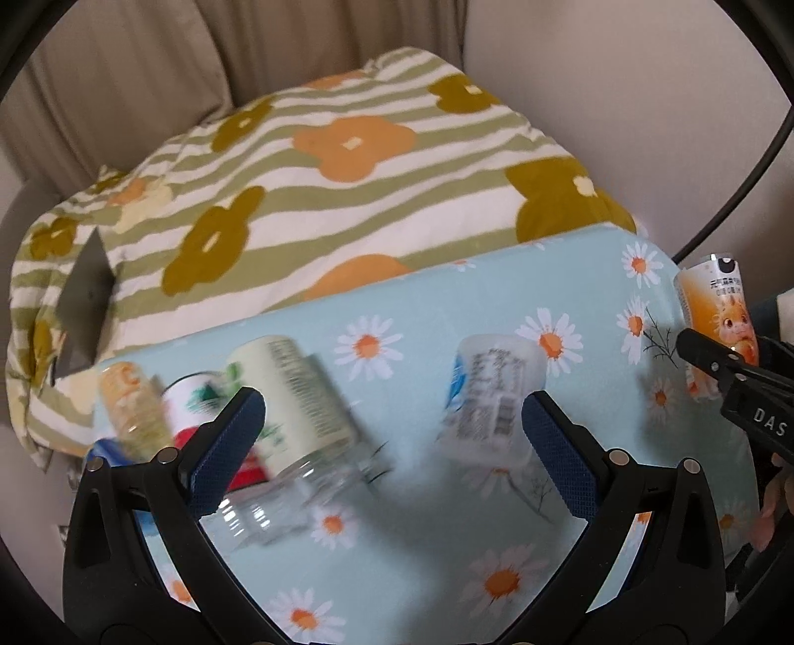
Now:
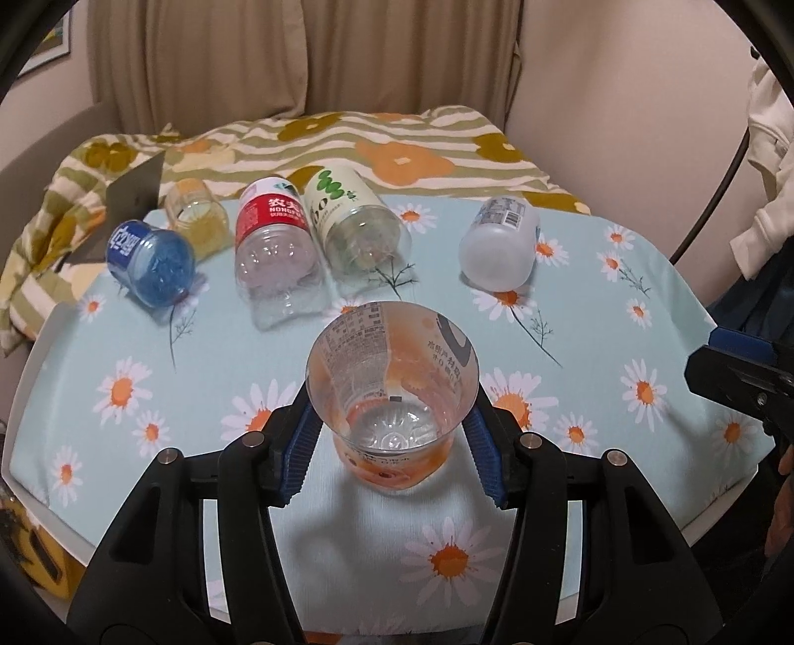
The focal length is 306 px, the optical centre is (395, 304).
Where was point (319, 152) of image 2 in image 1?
[256, 163]
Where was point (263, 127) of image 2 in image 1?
[194, 141]
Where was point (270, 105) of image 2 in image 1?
[195, 110]
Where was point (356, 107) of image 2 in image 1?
[288, 82]
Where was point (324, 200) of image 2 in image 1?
hidden
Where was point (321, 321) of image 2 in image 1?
[310, 535]
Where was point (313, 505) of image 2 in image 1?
out of view
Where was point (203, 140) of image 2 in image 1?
[137, 180]
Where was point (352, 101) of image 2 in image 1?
[282, 75]
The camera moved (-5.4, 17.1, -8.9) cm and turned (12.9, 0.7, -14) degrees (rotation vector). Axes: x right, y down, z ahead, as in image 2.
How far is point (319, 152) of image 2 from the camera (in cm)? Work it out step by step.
In image 1: (256, 163)
Lens distortion: too large to triangulate
Depth by eye ≈ 78.1 cm
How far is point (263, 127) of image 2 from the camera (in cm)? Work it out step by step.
In image 1: (194, 141)
Lens distortion: too large to triangulate
Depth by eye ≈ 103.6 cm
